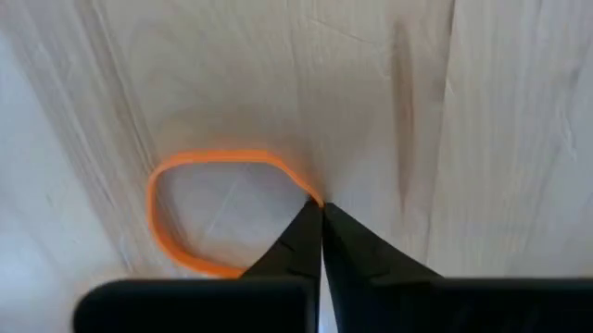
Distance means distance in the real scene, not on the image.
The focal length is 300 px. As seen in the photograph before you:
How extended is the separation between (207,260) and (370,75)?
0.287 feet

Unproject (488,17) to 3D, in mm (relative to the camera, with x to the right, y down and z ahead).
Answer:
(56, -43, 87)

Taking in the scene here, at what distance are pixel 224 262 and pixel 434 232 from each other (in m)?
0.084

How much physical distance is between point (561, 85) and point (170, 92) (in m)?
0.125

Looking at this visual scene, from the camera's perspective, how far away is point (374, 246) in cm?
7.2

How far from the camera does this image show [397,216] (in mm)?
116

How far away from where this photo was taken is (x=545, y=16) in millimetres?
88

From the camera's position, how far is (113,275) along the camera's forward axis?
0.112 m

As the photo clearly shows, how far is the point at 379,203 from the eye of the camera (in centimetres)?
11.2

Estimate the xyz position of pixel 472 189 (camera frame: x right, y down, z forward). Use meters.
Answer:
(0.067, 0.009, 0.114)

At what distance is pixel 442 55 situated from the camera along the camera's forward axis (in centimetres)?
9.0

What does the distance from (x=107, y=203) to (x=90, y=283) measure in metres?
0.039

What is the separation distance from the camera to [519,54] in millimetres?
93

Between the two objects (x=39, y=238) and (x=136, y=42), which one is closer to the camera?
(x=136, y=42)

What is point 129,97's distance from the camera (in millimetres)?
85

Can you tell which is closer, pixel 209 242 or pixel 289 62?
pixel 289 62
